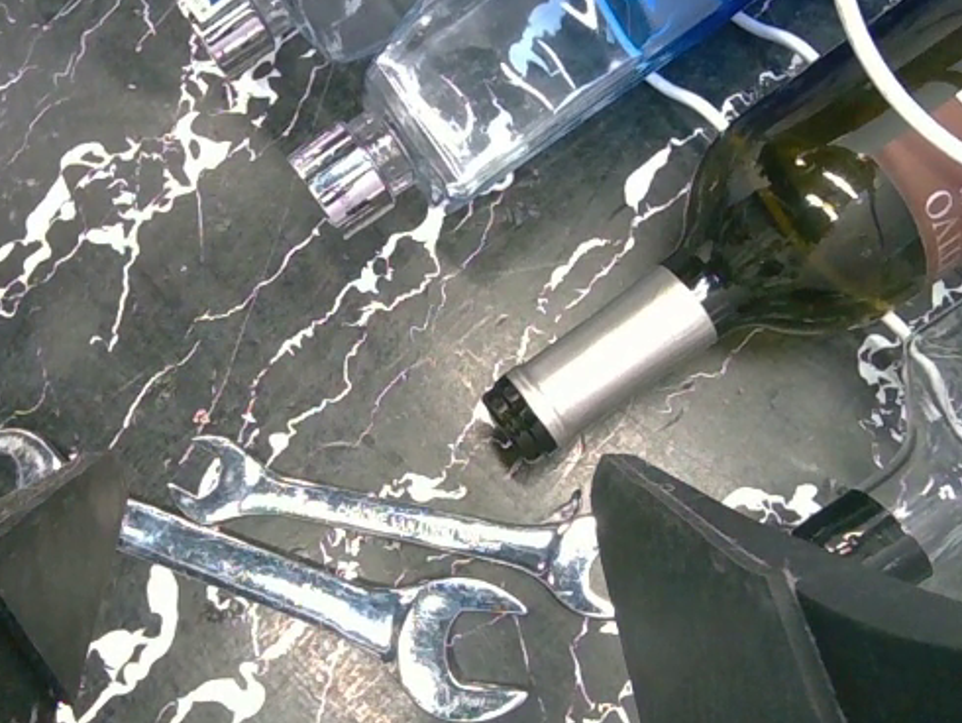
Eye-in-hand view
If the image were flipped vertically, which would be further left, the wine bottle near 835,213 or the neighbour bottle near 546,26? the neighbour bottle
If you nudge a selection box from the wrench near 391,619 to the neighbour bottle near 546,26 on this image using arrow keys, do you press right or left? right
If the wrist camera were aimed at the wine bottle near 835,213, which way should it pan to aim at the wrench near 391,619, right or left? left
